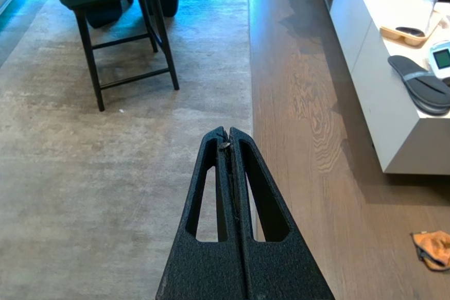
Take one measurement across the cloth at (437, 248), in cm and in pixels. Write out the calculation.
True size ≈ 13.7 cm
Opposite edges: (436, 231), (439, 271)
Size in pixels = √((439 - 436)² + (271 - 231)²) = 40 px
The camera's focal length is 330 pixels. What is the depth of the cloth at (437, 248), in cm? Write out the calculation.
Depth = focal length × true size / size in pixels = 330 × 13.7 / 40 = 113.0 cm
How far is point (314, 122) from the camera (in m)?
1.584
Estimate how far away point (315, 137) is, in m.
1.529
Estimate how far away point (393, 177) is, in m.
1.374
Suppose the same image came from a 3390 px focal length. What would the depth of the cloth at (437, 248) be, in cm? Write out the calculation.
Depth = focal length × true size / size in pixels = 3390 × 13.7 / 40 = 1161.1 cm
